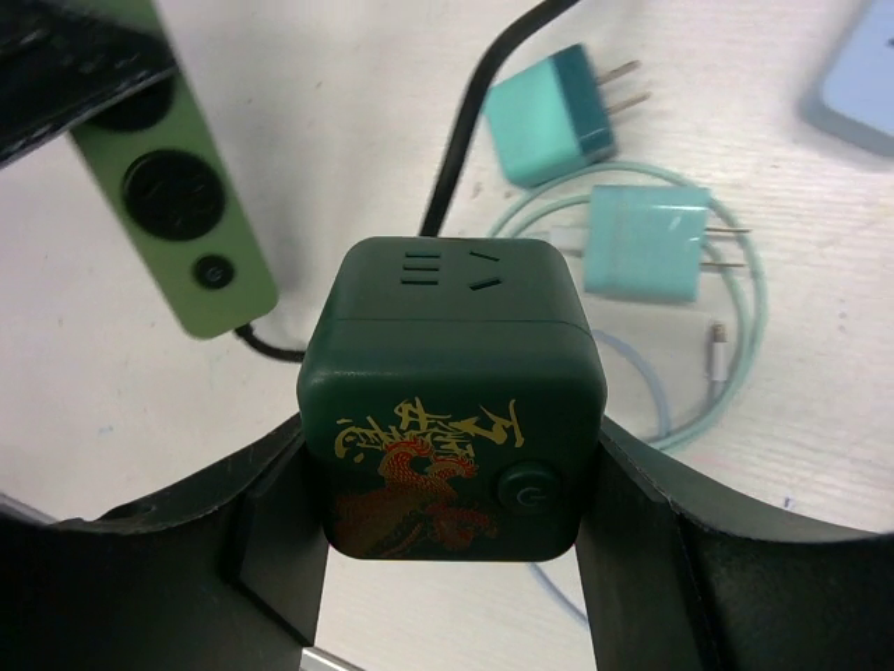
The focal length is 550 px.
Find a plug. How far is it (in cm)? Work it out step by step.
Position in the image: (548, 115)
Edge pixels: (548, 57), (588, 163)
Size in pixels = √((588 − 548)² + (163 − 57)²) = 113 px
True size ≈ 4.3 cm
Distance = focal length × true size ÷ size in pixels = 550 × 4.3 ÷ 113 = 20.9 cm
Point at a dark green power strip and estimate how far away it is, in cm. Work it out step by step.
Position in the image: (150, 154)
Edge pixels: (125, 101), (238, 326)
Size in pixels = √((238 − 125)² + (326 − 101)²) = 252 px
True size ≈ 9.9 cm
Distance = focal length × true size ÷ size in pixels = 550 × 9.9 ÷ 252 = 21.6 cm
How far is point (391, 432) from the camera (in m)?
0.100
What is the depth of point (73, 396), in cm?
37.1
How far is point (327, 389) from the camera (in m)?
0.096
